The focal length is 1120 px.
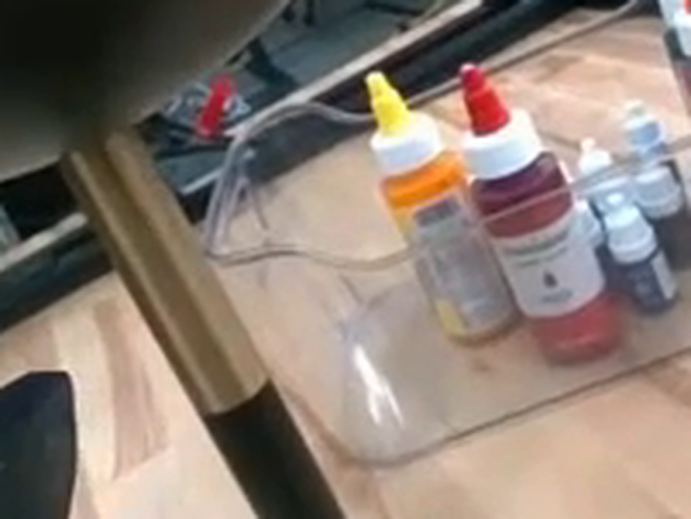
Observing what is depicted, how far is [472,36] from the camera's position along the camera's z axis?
2.772 feet

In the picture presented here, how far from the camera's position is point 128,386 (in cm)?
60.1

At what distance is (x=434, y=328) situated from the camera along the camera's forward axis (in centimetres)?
46.1

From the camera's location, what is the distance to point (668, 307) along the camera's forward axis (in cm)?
43.4

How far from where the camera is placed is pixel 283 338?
0.47m

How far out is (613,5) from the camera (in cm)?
80.6

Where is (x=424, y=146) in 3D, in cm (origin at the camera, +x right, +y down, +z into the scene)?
(3.2, -4.6, 45.0)

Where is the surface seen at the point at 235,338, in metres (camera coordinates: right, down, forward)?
(-0.020, 0.014, 0.205)

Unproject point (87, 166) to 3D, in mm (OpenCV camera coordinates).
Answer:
(-43, -15, 185)

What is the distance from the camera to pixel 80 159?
0.18 m

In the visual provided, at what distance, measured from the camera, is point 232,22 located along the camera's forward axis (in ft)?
0.49

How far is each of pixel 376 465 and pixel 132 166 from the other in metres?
0.27

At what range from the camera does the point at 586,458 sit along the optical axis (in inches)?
15.28

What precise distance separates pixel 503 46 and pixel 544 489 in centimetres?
51.5
